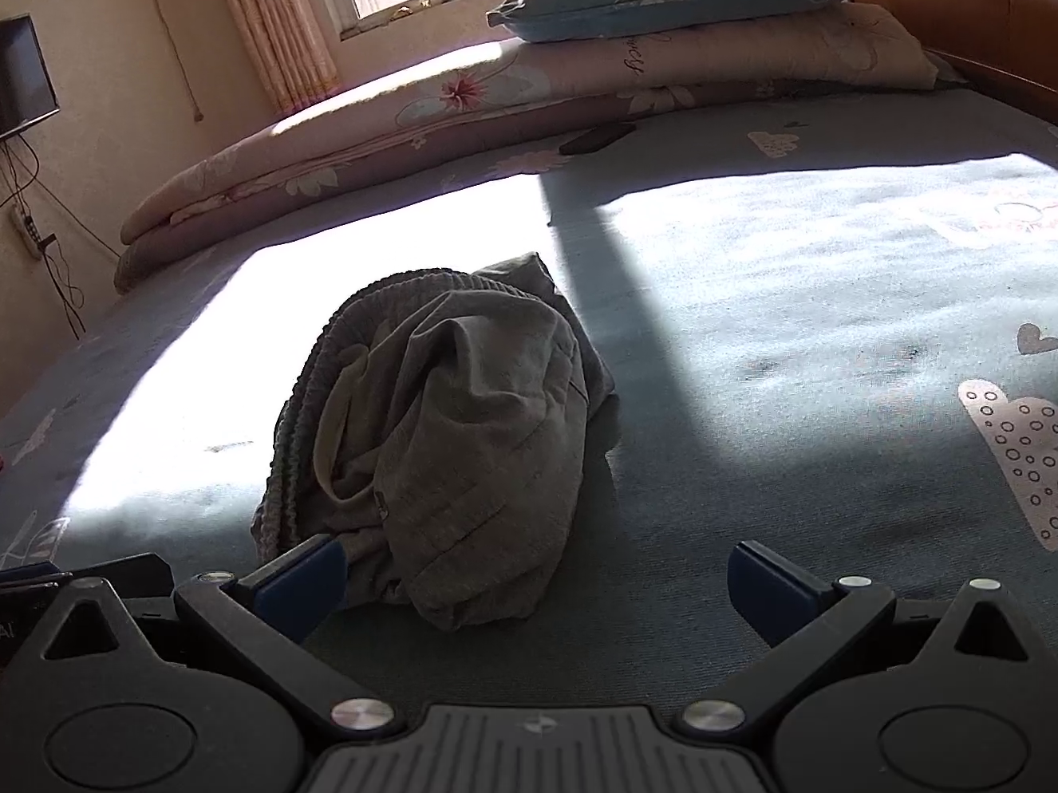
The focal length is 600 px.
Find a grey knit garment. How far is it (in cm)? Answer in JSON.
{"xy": [442, 402], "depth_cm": 27.3}
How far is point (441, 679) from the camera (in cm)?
26.2
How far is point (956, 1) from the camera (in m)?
0.73
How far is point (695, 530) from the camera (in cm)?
29.1
